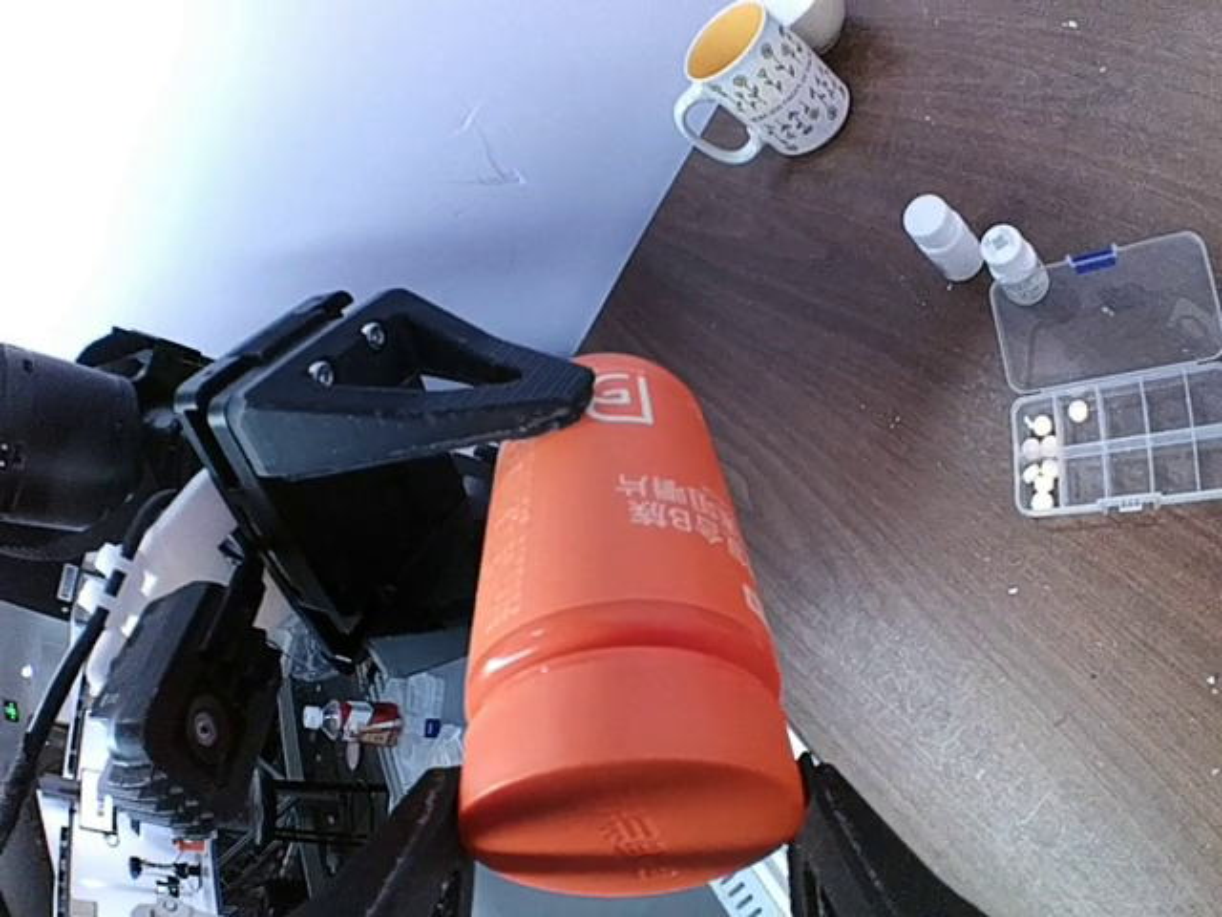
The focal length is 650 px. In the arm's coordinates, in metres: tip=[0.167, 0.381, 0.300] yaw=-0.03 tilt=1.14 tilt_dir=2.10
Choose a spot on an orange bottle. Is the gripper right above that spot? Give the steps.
Orange bottle: at (631, 768)
Spot straight below the gripper: (630, 800)
Gap right in the picture ≈ 0.021 m
Gap up in the picture ≈ 0.006 m
Picture right, in the arm's axes = (cos(yaw), sin(yaw)) = (cos(-0.03), sin(-0.03)) = (1.000, -0.030)
Picture up, in the arm's axes = (-sin(yaw), cos(yaw)) = (0.030, 1.000)
Move = gap right × picture right + gap up × picture up = 0.021 × (1.000, -0.030) + 0.006 × (0.030, 1.000) = (0.021, 0.005) m
New position = tip + move = (0.167, 0.381) + (0.021, 0.005) = (0.188, 0.386) m
Distance to move = √(0.021² + 0.005²) = 0.022 m
Lined up (within 0.02 m)? 0.022 ≥ 0.02, so no
